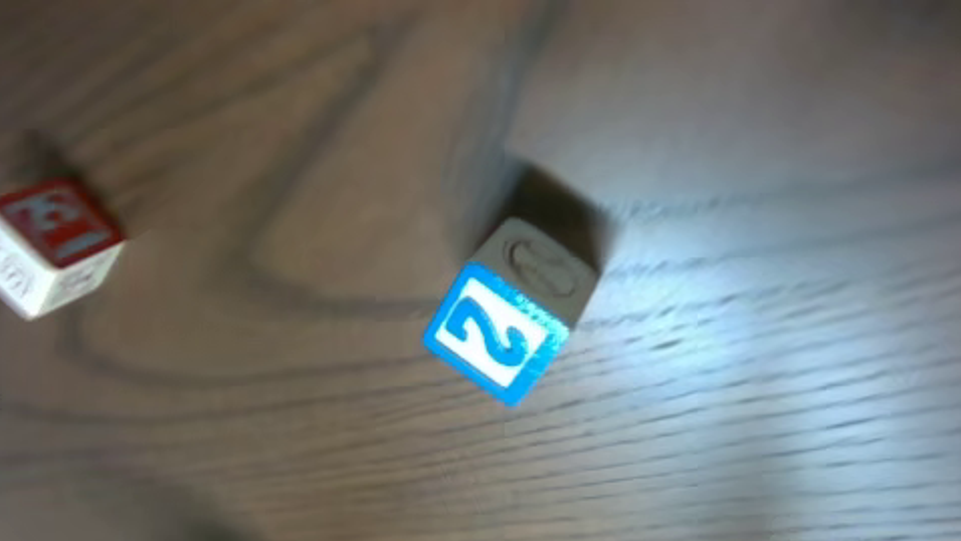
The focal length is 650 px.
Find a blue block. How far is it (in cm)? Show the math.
Position in the image: (497, 338)
Edges: (444, 298), (544, 369)
Size in pixels = sqrt((544 - 444)**2 + (369 - 298)**2) = 123 px
True size ~ 2.9 cm
Depth = focal length * true size / size in pixels = 650 * 2.9 / 123 = 15.3 cm
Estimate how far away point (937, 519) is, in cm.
17.4
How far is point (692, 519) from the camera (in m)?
0.203
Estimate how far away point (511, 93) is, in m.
0.156
